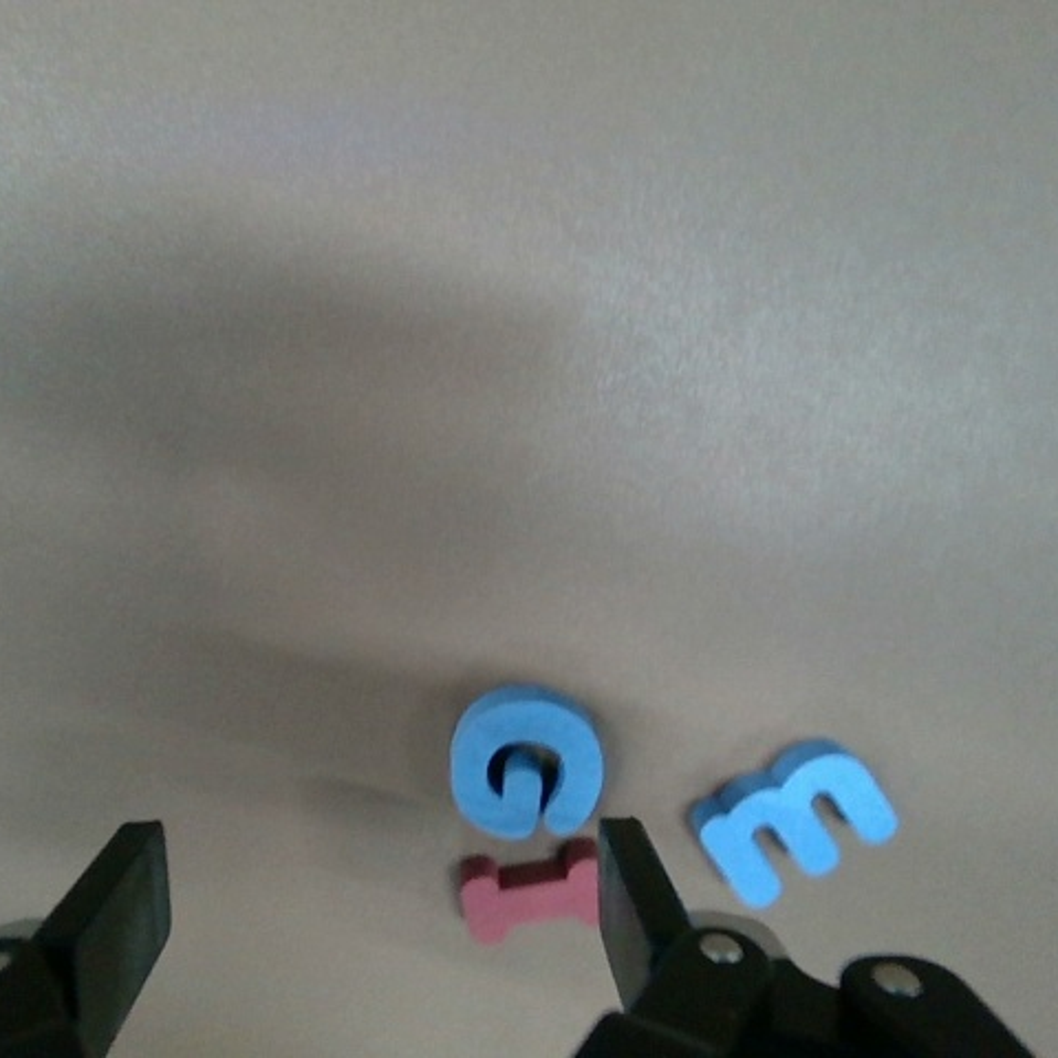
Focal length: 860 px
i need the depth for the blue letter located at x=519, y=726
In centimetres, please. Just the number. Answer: 17.6
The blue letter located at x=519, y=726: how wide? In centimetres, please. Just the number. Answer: 3.2
